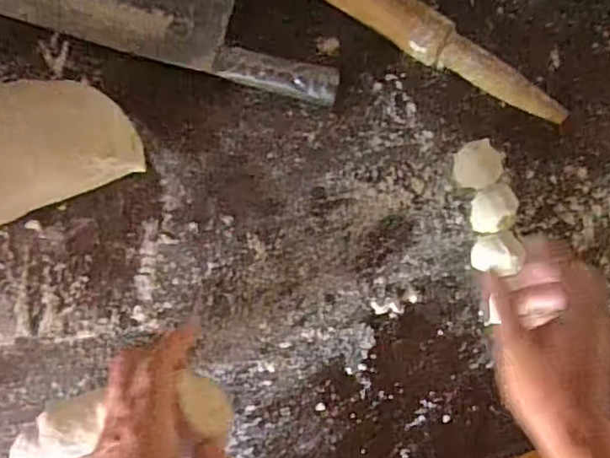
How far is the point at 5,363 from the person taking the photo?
496 millimetres

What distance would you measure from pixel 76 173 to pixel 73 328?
0.410 feet

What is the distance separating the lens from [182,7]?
1.747 ft

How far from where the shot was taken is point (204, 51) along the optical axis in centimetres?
52.8

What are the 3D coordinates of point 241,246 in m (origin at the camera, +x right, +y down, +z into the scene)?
(-0.052, 0.016, 0.526)

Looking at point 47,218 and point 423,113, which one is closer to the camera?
point 47,218

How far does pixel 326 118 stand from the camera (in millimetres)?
545

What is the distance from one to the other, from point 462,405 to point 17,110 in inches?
16.48

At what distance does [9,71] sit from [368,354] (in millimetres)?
370

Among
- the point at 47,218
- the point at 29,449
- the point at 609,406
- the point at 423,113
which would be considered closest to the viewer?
the point at 609,406

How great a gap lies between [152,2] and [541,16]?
34.0cm

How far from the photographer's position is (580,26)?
0.582 meters

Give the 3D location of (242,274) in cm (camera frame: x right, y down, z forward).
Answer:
(-5.2, 3.9, 52.4)

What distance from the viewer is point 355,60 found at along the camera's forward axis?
54.9cm

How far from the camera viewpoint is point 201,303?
518mm

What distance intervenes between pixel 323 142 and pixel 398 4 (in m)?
0.127

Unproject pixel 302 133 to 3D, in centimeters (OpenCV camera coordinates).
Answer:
(-0.1, -7.9, 54.0)

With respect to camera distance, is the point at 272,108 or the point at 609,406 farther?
the point at 272,108

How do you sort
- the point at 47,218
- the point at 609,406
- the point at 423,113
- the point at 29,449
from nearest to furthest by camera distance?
the point at 609,406, the point at 29,449, the point at 47,218, the point at 423,113

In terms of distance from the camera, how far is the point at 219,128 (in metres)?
0.529

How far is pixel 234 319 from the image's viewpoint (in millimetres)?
521

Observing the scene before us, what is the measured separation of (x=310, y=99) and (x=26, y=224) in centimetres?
24.7

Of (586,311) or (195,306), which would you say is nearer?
(586,311)
